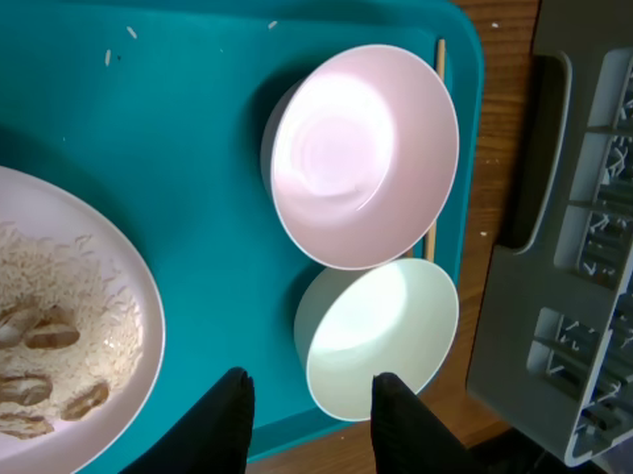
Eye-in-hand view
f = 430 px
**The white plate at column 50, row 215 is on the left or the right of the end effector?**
left

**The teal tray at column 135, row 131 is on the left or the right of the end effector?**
left

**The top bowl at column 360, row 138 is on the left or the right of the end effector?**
right

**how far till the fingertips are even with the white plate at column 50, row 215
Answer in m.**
roughly 0.117 m

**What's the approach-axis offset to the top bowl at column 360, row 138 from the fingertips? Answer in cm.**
roughly 19.9 cm

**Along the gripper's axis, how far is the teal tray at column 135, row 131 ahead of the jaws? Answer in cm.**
roughly 14.6 cm

